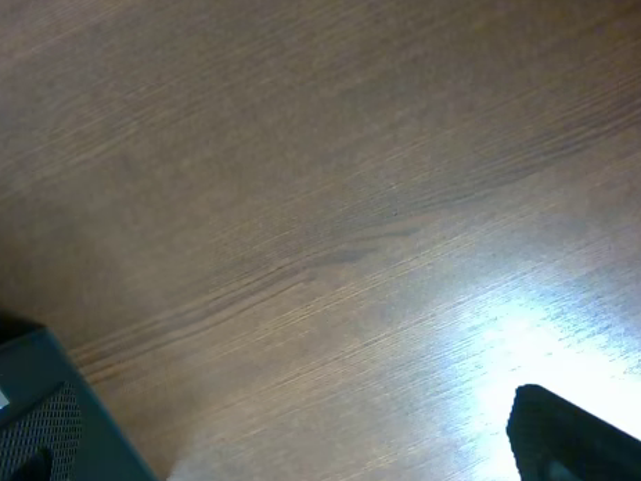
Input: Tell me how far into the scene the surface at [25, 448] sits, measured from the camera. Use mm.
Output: In camera coordinates, the surface at [25, 448] has a depth of 73 millimeters.
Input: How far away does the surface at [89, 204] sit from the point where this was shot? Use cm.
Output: The distance from the camera to the surface at [89, 204] is 37.3 centimeters.
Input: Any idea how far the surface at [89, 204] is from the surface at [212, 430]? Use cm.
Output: The real-world distance between the surface at [89, 204] and the surface at [212, 430] is approximately 22.6 centimeters.
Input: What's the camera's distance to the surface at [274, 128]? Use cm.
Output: The camera sees the surface at [274, 128] at a depth of 38.0 centimeters.
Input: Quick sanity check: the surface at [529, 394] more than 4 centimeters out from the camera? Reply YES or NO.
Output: YES
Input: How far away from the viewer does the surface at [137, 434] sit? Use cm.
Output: The estimated depth of the surface at [137, 434] from the camera is 39.1 centimeters.
